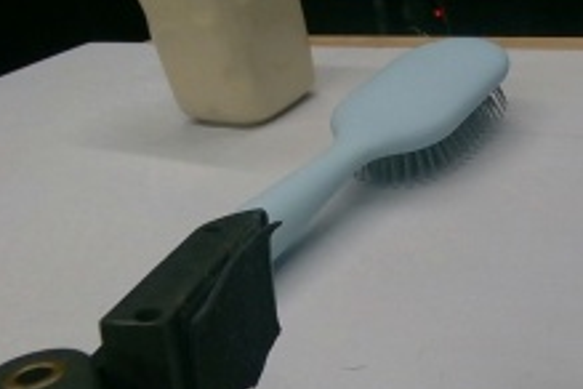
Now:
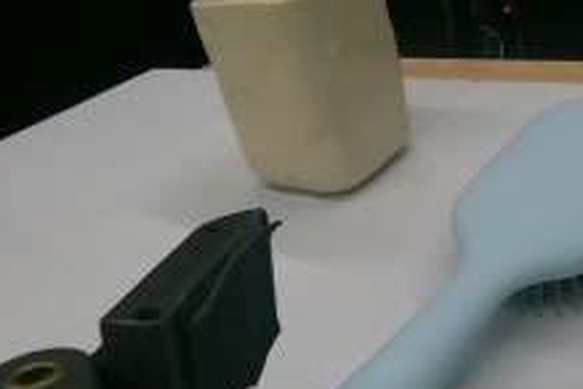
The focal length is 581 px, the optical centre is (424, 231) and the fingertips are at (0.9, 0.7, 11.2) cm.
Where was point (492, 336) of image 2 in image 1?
[356, 202]
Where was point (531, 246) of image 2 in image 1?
[380, 127]
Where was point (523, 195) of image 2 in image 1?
[381, 99]
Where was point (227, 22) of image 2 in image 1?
out of view
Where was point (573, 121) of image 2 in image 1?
[429, 52]
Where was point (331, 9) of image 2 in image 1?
out of view
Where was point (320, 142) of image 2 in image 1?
[235, 78]
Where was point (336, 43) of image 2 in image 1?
out of view
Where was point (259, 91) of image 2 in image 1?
[183, 34]
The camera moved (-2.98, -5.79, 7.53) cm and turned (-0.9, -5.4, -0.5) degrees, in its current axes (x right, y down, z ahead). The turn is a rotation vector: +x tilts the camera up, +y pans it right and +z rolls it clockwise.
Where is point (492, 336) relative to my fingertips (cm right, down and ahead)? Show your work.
Match in image 1: (356, 202)
Lens distortion: small
Without the rotation = (356, 202) rotated by (0.9, 5.4, 0.5) degrees = (411, 193)
Disparity in y = 193 − 336 = -143 px
Pixels from centre = 193 − 231 = -38 px
Depth = (focal length × move down − pixels from centre × move ahead) ÷ disparity = (581 × (-5.79) − (-38) × 7.53) ÷ (-143) = (-3363.99 − (-286.14)) ÷ (-143) = -3077.85 ÷ (-143) = 21.5 cm
Right of the camera = (x − centre x) × depth ÷ focal length = (492 − 424) × 21.5 ÷ 581 = 2.5 cm
Down from the camera = (y − centre y) × depth ÷ focal length = (336 − 231) × 21.5 ÷ 581 = 3.9 cm
Offset = (right, down, depth) − fingertips = (2.5, 3.9, 21.5) − (0.9, 0.7, 11.2) = (1.6, 3.2, 10.3) cm
Would the fingertips close on that exact spot? no
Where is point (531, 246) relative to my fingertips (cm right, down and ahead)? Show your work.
Match in image 1: (380, 127)
Lens distortion: small
Without the rotation = (380, 127) rotated by (0.9, 5.4, 0.5) degrees = (436, 118)
Disparity in y = 118 − 246 = -128 px
Pixels from centre = 118 − 231 = -113 px
Depth = (focal length × move down − pixels from centre × move ahead) ÷ disparity = (581 × (-5.79) − (-113) × 7.53) ÷ (-128) = (-3363.99 − (-850.89)) ÷ (-128) = -2513.1 ÷ (-128) = 19.6 cm
Right of the camera = (x − centre x) × depth ÷ focal length = (531 − 424) × 19.6 ÷ 581 = 3.6 cm
Down from the camera = (y − centre y) × depth ÷ focal length = (246 − 231) × 19.6 ÷ 581 = 0.5 cm
Offset = (right, down, depth) − fingertips = (3.6, 0.5, 19.6) − (0.9, 0.7, 11.2) = (2.7, -0.2, 8.4) cm
Would the fingertips close on that exact spot? no
